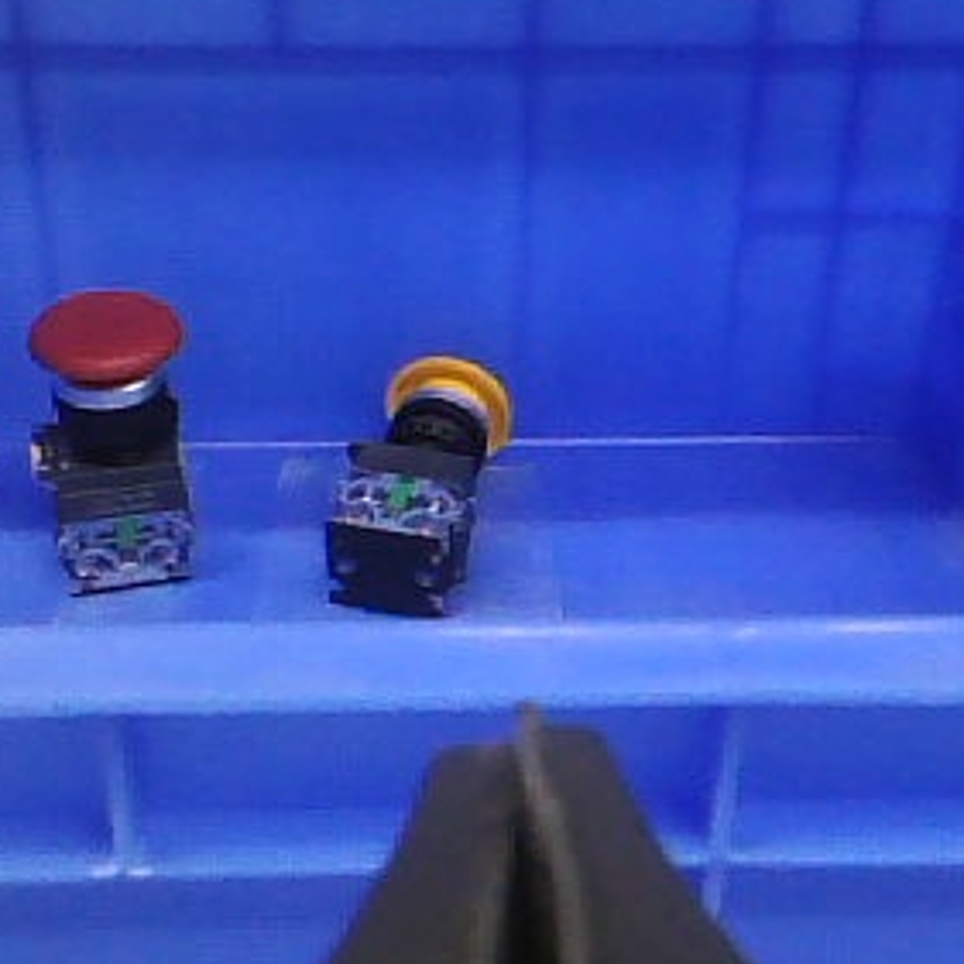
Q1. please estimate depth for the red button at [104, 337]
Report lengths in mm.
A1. 410

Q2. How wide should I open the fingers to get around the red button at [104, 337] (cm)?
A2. 3.7

